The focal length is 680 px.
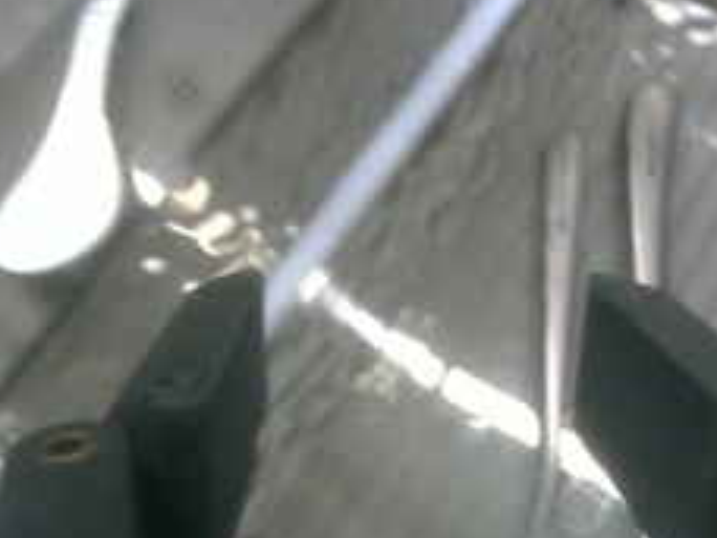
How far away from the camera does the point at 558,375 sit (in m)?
0.207

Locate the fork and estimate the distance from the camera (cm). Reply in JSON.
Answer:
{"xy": [551, 420], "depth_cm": 20.2}

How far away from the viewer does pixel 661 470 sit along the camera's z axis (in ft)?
0.260

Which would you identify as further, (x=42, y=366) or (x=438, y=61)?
(x=438, y=61)

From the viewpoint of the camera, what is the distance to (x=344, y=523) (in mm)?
196

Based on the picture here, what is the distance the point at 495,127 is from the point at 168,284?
0.336 feet

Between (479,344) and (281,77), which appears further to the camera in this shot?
(479,344)

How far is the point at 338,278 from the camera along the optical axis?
0.510ft

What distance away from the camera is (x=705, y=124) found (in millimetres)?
236

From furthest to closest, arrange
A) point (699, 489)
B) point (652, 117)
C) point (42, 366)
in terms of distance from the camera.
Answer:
point (652, 117)
point (42, 366)
point (699, 489)

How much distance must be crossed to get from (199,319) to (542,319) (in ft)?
0.490

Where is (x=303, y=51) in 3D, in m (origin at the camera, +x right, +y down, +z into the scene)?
(-0.014, -0.057, 0.179)

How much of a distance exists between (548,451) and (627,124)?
0.382 feet

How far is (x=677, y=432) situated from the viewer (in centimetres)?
7.5

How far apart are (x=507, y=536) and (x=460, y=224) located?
95 mm

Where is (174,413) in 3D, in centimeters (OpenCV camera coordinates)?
(-1.9, 1.5, 7.0)

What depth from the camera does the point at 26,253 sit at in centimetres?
21.5

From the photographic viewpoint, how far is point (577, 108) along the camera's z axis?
9.62 inches
